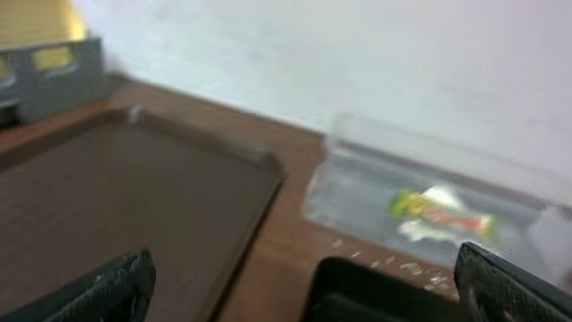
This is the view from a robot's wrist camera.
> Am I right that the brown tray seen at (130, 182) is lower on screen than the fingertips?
No.
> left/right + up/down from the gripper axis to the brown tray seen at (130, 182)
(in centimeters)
Left by 20.5 cm; down by 10.5 cm.
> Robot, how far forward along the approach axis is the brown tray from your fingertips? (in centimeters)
Approx. 25.0 cm.
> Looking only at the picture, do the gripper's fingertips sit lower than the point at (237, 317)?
No.
